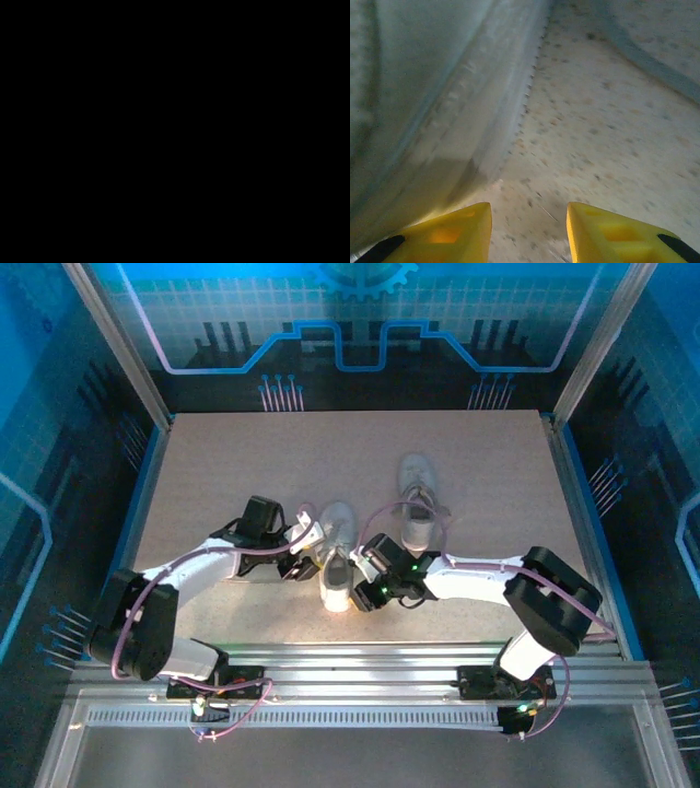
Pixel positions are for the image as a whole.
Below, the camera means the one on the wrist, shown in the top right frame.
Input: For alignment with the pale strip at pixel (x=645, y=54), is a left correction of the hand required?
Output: No.
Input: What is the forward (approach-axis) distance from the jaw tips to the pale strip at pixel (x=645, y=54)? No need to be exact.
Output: Around 3 centimetres forward.
